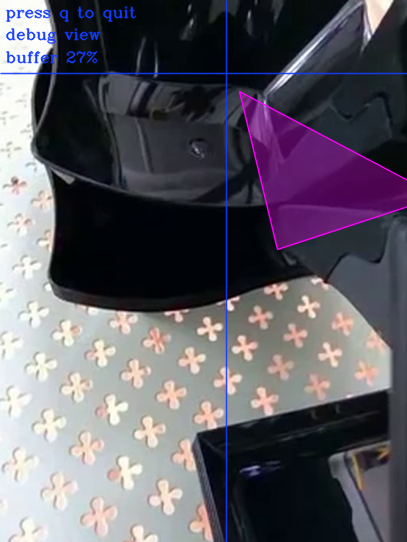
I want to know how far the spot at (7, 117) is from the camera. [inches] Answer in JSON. {"value_in": 14.3}
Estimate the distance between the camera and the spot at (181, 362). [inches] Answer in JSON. {"value_in": 10.3}
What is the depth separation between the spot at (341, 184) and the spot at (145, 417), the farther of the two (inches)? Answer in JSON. {"value_in": 6.5}
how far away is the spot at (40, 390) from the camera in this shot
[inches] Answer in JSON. {"value_in": 9.9}
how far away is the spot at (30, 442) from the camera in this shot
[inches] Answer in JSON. {"value_in": 9.5}
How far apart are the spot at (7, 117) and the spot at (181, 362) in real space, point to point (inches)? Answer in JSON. {"value_in": 9.0}
